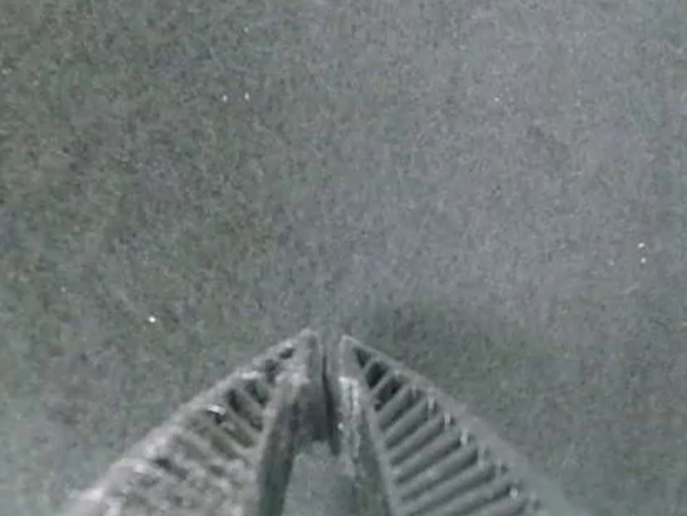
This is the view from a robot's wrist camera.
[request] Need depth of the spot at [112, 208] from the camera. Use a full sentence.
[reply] In this image, the depth of the spot at [112, 208] is roughly 13.8 centimeters.
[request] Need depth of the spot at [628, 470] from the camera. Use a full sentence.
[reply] In this image, the depth of the spot at [628, 470] is roughly 13.7 centimeters.
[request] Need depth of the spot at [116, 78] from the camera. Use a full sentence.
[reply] In this image, the depth of the spot at [116, 78] is roughly 14.1 centimeters.
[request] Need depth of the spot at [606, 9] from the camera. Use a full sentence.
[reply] In this image, the depth of the spot at [606, 9] is roughly 15.1 centimeters.
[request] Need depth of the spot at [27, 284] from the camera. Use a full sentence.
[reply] In this image, the depth of the spot at [27, 284] is roughly 13.4 centimeters.
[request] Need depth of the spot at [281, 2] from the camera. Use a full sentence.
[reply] In this image, the depth of the spot at [281, 2] is roughly 14.6 centimeters.
